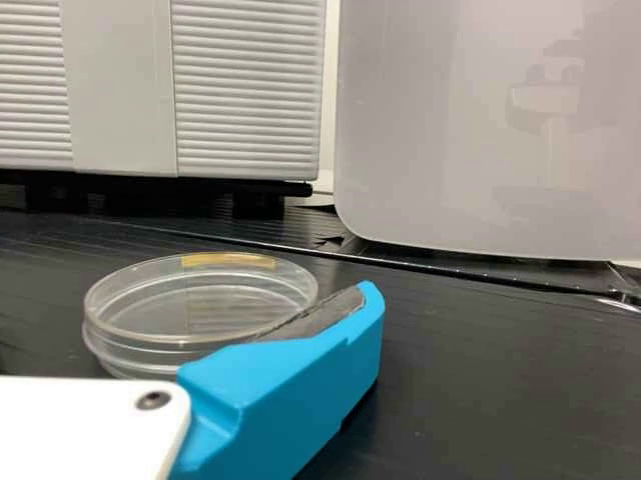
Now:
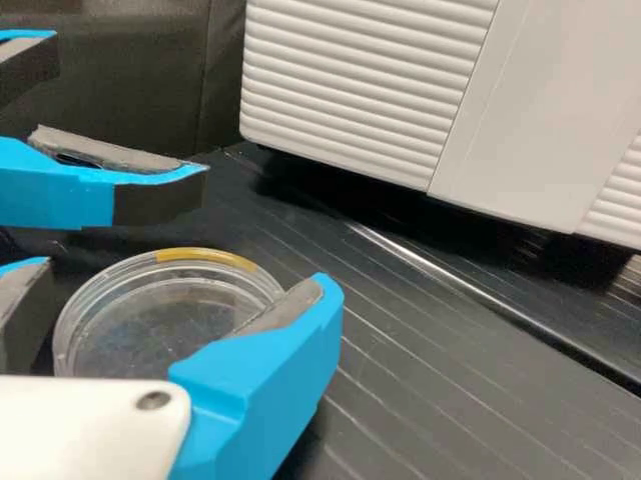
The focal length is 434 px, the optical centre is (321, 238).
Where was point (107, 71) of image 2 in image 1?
out of view
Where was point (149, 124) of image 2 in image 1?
out of view
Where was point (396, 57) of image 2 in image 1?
out of view
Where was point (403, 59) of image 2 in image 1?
out of view
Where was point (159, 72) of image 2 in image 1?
out of view
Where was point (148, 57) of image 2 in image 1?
out of view
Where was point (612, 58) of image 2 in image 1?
out of view
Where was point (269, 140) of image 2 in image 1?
out of view
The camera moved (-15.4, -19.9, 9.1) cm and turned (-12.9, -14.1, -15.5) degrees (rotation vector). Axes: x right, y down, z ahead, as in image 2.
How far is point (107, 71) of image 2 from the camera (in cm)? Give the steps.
In image 1: out of view, so can't triangulate
Depth: about 47.9 cm
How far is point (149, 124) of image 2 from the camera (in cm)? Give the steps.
In image 1: out of view, so can't triangulate
Depth: about 55.1 cm
